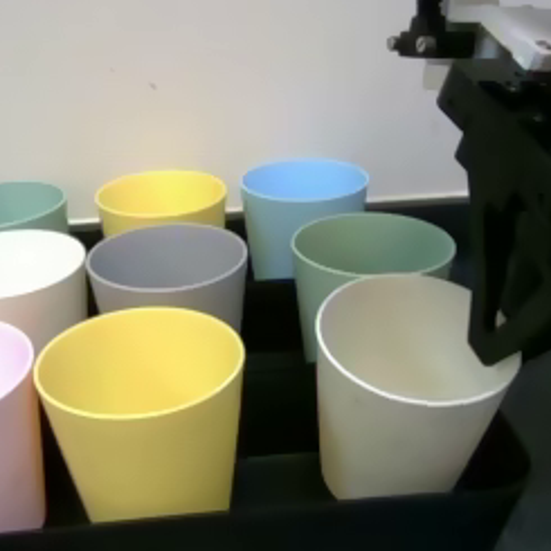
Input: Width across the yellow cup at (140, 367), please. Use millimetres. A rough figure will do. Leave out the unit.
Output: 65
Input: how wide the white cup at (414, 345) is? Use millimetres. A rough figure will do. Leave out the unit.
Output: 68
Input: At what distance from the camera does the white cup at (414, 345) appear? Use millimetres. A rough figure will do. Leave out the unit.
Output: 289
